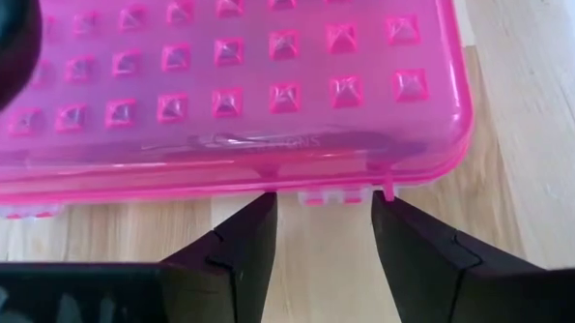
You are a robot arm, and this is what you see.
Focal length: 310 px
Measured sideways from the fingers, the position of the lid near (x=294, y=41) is 1.1 cm left.
